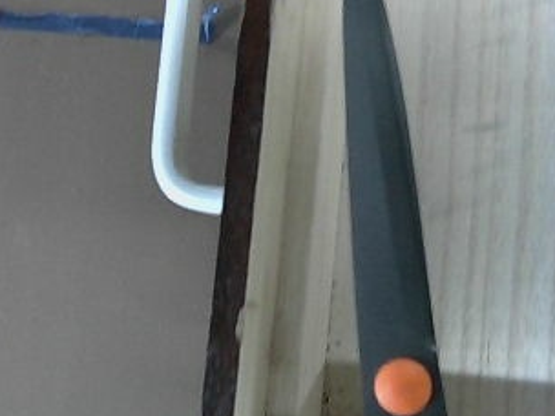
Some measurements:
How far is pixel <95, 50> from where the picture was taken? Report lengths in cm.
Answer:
40.1 cm
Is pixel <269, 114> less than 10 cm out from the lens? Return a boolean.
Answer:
false
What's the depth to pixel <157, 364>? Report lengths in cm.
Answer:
37.9 cm
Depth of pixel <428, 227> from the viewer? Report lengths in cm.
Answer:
30.1 cm
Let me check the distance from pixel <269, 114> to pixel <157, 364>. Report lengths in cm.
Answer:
17.4 cm
